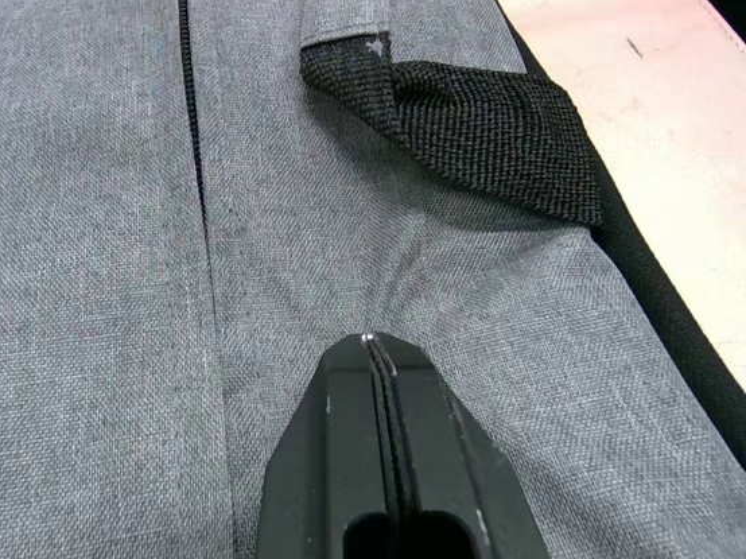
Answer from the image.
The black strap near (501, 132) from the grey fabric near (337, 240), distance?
42 mm
